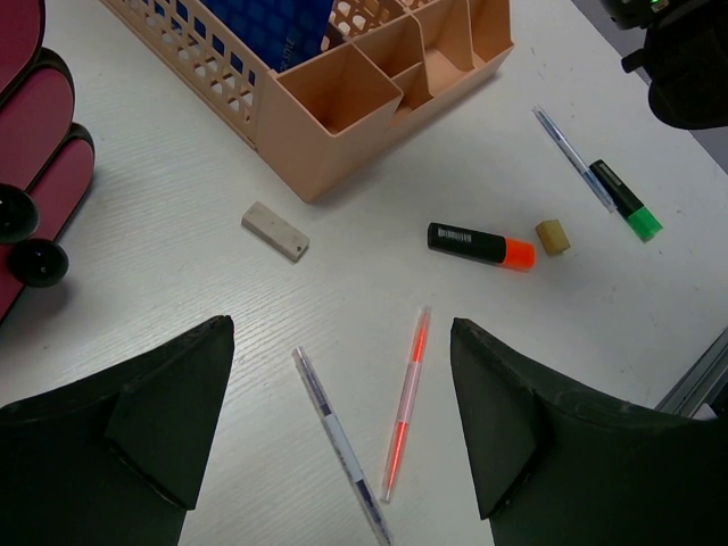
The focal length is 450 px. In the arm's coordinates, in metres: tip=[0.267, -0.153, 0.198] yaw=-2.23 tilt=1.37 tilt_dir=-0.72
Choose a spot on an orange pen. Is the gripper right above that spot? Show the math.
Orange pen: at (423, 324)
Spot straight below the gripper: (265, 418)
Gap right in the picture ≈ 0.122 m
Gap up in the picture ≈ 0.082 m
Picture right, in the arm's axes = (cos(yaw), sin(yaw)) = (cos(-2.23), sin(-2.23)) = (-0.612, -0.790)
Picture up, in the arm's axes = (-sin(yaw), cos(yaw)) = (0.790, -0.612)
Move = gap right × picture right + gap up × picture up = 0.122 × (-0.612, -0.790) + 0.082 × (0.790, -0.612) = (-0.010, -0.147) m
Target = tip + move = (0.267, -0.153) + (-0.010, -0.147) = (0.257, -0.300) m
Distance to move = √((-0.010)² + (-0.147)²) = 0.147 m
Lined up (within 0.02 m)? 0.147 ≥ 0.02, so no
